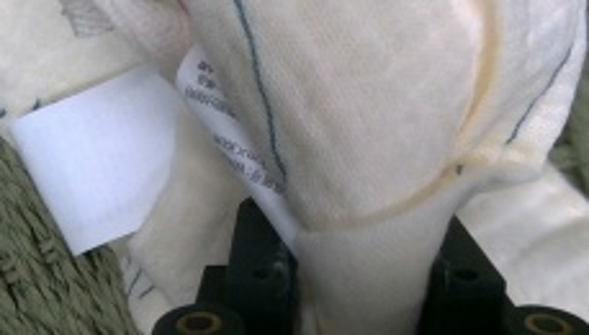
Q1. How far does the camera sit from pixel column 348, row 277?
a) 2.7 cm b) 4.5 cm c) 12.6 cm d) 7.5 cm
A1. d

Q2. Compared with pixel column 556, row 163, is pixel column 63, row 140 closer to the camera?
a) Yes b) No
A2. a

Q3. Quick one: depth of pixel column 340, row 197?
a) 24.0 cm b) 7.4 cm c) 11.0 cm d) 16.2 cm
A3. b

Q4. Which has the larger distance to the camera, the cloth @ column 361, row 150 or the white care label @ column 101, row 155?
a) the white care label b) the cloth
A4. a

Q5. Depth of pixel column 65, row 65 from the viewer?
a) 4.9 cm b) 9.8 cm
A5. b

